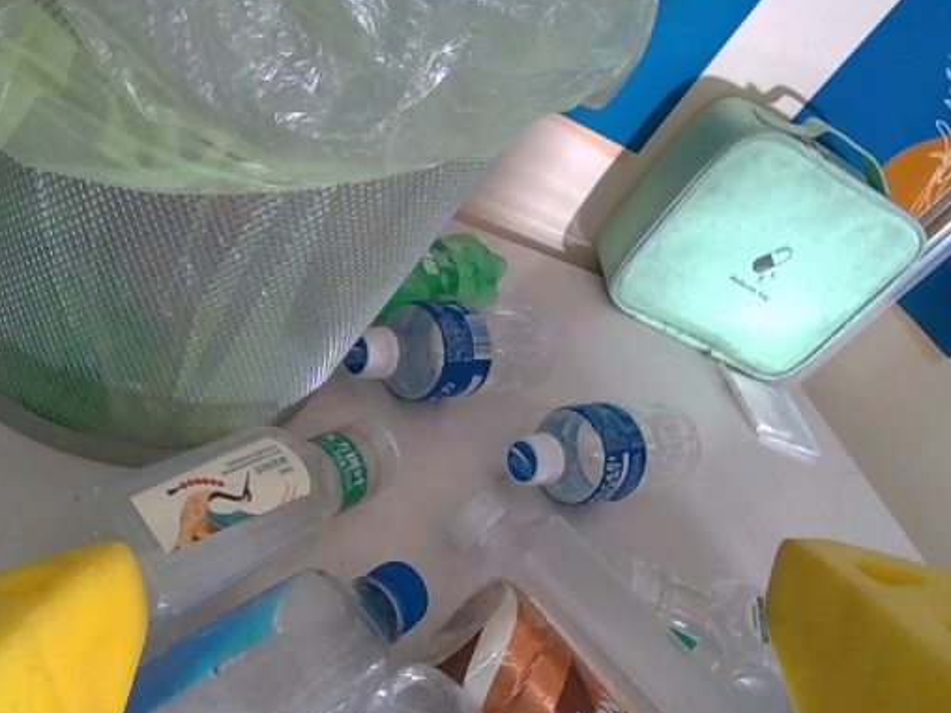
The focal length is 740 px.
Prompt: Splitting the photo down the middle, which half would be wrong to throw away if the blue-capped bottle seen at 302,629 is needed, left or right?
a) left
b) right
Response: a

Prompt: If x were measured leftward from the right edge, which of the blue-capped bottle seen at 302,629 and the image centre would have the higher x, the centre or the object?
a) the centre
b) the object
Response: b

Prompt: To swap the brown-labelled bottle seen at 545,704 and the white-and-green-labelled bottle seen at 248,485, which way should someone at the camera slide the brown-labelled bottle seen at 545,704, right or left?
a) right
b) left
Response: b

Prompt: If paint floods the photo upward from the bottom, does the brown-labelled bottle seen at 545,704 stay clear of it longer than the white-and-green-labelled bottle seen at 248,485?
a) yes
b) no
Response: b

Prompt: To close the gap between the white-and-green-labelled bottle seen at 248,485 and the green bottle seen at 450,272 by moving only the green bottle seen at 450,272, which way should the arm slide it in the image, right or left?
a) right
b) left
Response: b

